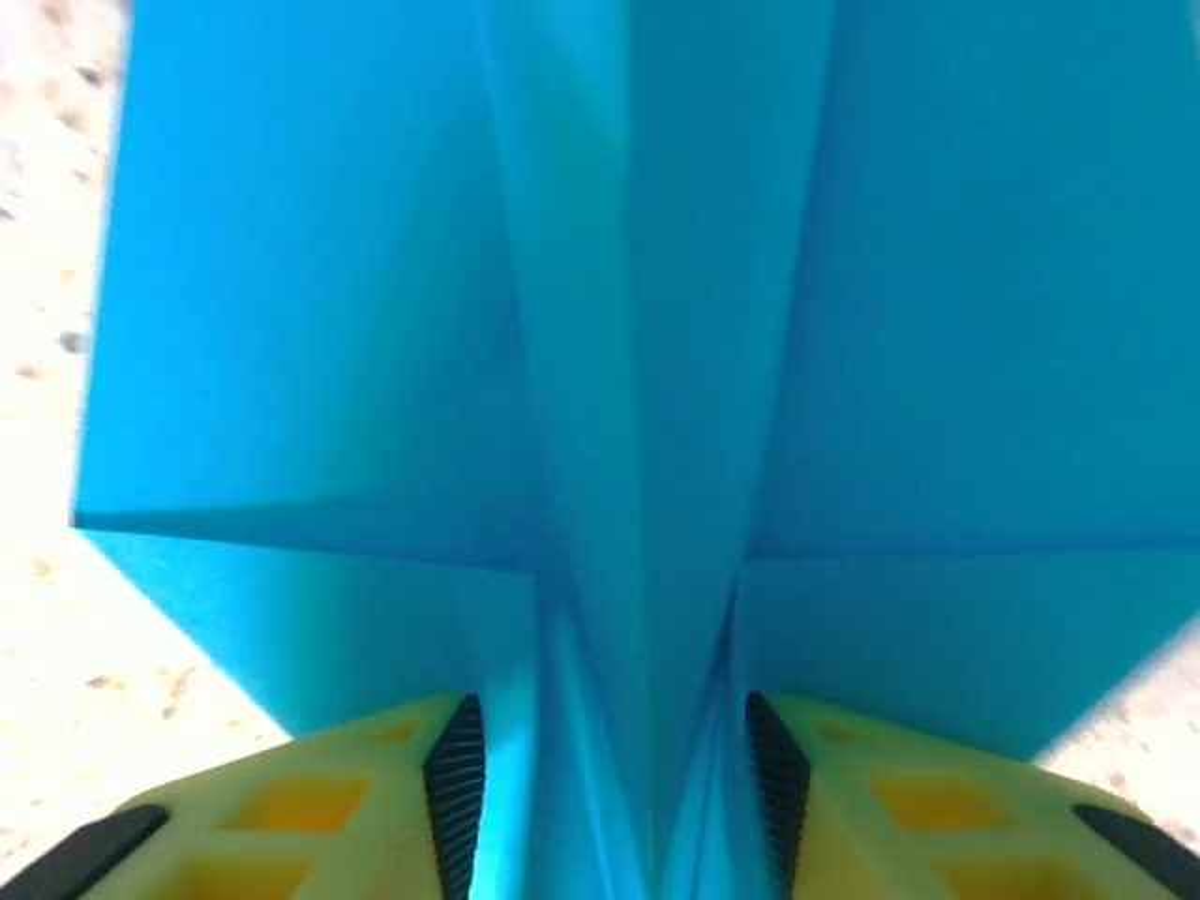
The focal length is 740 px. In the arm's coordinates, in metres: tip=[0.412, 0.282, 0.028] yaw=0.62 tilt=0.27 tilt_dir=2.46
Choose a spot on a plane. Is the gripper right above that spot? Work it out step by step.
Plane: at (638, 375)
Spot straight below the gripper: (613, 730)
Gap right in the image ≈ 0.004 m
Gap up in the image ≈ 0.045 m
Image right, in the arm's axes = (cos(yaw), sin(yaw)) = (cos(0.62), sin(0.62)) = (0.814, 0.581)
Image up, in the arm's axes = (-sin(yaw), cos(yaw)) = (-0.581, 0.814)
Move = gap right * image right + gap up * image up = 0.004 * (0.814, 0.581) + 0.045 * (-0.581, 0.814) = (-0.023, 0.039) m
New position = tip + move = (0.412, 0.282) + (-0.023, 0.039) = (0.389, 0.321) m
Length of the move = sqrt((-0.023)^2 + 0.039^2) = 0.045 m
Lined up (within 0.02 m)? 0.045 >= 0.02, so no
